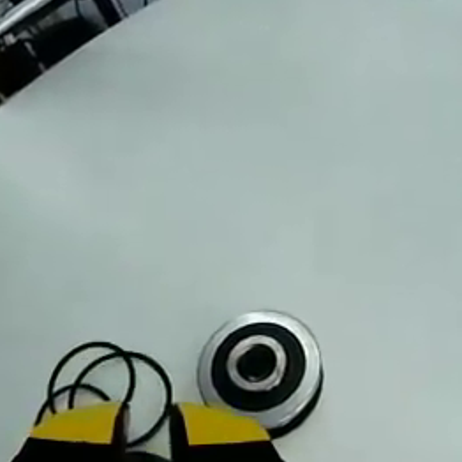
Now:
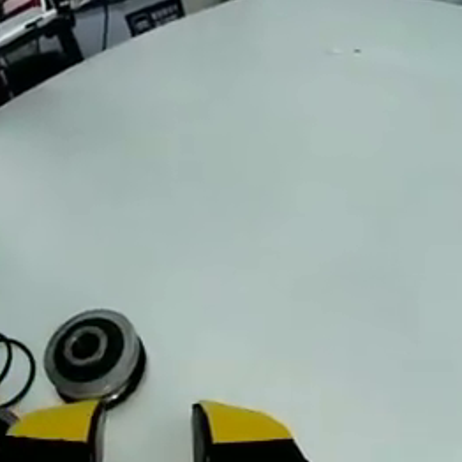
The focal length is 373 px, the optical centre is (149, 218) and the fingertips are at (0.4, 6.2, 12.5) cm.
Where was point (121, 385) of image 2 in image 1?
[296, 411]
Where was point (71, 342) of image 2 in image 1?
[236, 358]
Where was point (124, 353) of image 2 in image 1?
[305, 374]
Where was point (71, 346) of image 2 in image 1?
[236, 363]
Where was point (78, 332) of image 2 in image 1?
[244, 343]
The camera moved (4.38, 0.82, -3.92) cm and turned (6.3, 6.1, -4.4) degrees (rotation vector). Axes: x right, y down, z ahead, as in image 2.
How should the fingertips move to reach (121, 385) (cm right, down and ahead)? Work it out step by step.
Match in image 1: (296, 411)
Lens distortion: too large to triangulate
Depth ≈ 13.3 cm
Right of the camera ≈ -1.1 cm
Down from the camera ≈ 6.4 cm
From the fingertips = (right, down, depth) − fingertips = (-1.1, 6.4, 13.3) − (0.4, 6.2, 12.5) = (-1.5, 0.2, 0.8) cm
Between the fingers? maybe
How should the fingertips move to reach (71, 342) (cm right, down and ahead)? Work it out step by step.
Match in image 1: (236, 358)
Lens distortion: significant, but it mostly cancels in the depth
Corrected for the turn = (236, 358) rotated by (-6.3, -6.1, 4.4) degrees = (185, 409)
Disparity in x = 185 − 71 = 114 px
Pixels from centre = 185 − 149 = 36 px
Depth = (focal length × move right − pixels from centre × move ahead) ÷ disparity = (373 × 4.38 − 36 × (-3.92)) ÷ 114 = (1633.74 − (-141.12)) ÷ 114 = 1774.86 ÷ 114 = 15.6 cm
Right of the camera ≈ -3.4 cm
Down from the camera ≈ 5.5 cm
From the fingertips = (right, down, depth) − fingertips = (-3.4, 5.5, 15.6) − (0.4, 6.2, 12.5) = (-3.8, -0.7, 3.1) cm
Between the fingers? no
